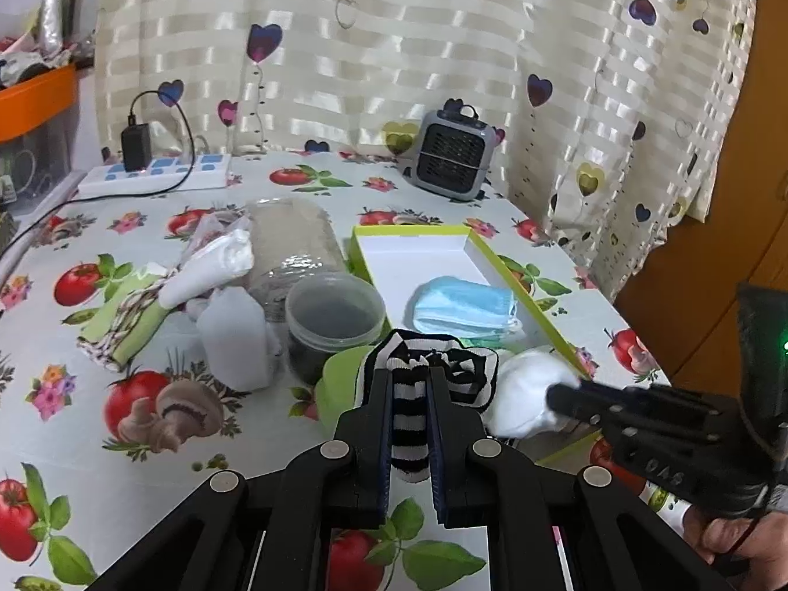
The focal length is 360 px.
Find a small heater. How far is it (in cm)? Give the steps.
Pixel: (452, 162)
Opposite edges: (416, 135), (491, 162)
Span in pixels = √((491 − 416)² + (162 − 135)²) = 80 px
True span ≈ 12.4 cm
Distance = focal length × true span ÷ span in pixels = 360 × 12.4 ÷ 80 = 55.8 cm
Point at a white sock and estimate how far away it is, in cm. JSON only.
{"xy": [522, 392], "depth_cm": 20.4}
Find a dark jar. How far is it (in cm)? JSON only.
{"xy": [336, 322], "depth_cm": 23.5}
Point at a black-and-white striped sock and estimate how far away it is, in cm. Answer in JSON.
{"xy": [412, 415], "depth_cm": 11.2}
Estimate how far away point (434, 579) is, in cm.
16.3
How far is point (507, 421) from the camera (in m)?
0.200
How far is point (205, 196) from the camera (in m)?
0.434
